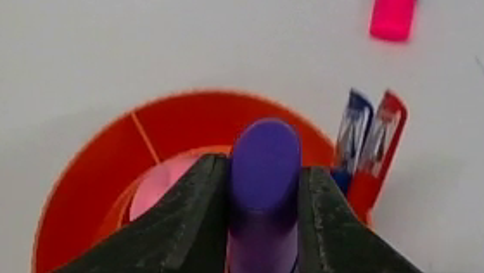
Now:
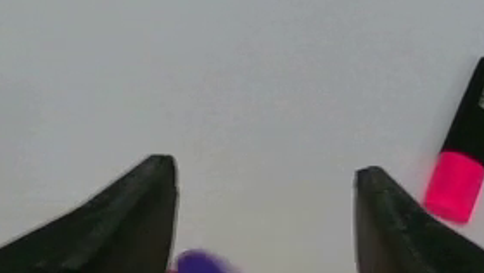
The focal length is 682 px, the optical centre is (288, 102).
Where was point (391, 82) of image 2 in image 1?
out of view
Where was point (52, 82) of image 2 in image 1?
[57, 23]
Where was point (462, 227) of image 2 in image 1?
[408, 44]
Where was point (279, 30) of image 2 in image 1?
out of view
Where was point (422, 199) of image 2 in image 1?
[370, 32]
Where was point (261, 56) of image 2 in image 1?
out of view
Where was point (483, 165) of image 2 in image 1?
out of view
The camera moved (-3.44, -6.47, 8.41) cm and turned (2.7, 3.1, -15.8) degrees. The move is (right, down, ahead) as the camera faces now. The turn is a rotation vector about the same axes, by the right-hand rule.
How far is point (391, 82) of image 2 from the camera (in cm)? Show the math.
In image 1: out of view, so can't triangulate
Depth ≈ 39.7 cm
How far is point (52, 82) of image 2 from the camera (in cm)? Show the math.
In image 1: (57, 23)
Lens distortion: small
With the camera's turn undone = (57, 23) rotated by (-2.7, -3.1, 15.8) degrees = (44, -12)
Shift in y = -12 − 82 = -94 px
Pixels from centre = -12 − 102 = -114 px
Depth = (focal length × move down − pixels from centre × move ahead) ÷ shift = (682 × (-6.47) − (-114) × 8.41) ÷ (-94) = (-4412.54 − (-958.74)) ÷ (-94) = -3453.8 ÷ (-94) = 36.7 cm
